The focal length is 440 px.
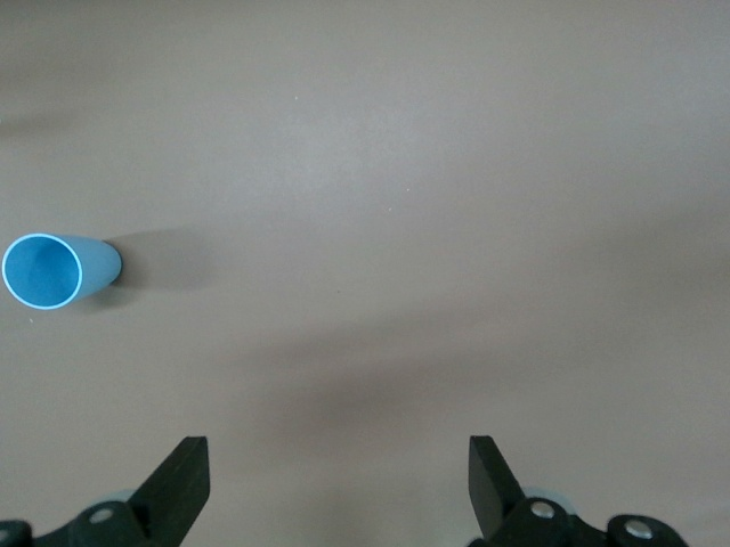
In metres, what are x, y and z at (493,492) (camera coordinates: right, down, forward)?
(0.034, 0.058, 0.119)

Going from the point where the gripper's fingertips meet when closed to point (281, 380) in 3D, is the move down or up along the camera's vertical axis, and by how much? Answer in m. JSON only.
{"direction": "down", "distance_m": 0.072}

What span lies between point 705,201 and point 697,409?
0.288 m

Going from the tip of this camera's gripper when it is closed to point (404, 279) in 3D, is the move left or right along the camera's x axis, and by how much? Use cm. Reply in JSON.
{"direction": "right", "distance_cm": 5.6}

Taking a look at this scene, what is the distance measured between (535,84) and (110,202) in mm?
547

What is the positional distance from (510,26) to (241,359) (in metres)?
0.536

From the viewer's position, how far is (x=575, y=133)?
0.553 m

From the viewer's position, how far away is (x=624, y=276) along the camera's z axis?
581 mm

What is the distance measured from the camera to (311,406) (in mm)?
589

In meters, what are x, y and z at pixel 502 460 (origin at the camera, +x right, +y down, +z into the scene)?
(0.039, 0.053, 0.129)

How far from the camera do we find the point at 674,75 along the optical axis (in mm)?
548

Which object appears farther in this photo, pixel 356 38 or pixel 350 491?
pixel 350 491

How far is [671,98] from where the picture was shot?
55.1 cm

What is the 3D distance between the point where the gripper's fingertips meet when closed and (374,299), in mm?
410

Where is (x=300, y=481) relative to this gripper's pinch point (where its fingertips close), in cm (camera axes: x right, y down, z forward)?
(-8.3, 21.7, 43.9)

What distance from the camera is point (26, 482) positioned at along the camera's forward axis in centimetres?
58.9

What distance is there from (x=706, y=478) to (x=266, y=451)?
623 millimetres

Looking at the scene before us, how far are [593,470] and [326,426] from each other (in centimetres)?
38.1

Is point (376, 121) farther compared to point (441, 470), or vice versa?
point (441, 470)

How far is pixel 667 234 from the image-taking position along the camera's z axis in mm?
575

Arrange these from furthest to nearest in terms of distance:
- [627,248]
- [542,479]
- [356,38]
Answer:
[542,479] → [627,248] → [356,38]

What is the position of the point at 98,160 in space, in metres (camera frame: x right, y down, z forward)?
(-0.330, -0.145, 0.537)

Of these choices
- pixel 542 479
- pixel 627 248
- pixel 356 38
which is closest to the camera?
pixel 356 38

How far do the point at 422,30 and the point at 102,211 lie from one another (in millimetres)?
452

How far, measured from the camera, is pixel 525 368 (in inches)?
23.34

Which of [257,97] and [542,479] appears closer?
[257,97]

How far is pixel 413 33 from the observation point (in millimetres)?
530
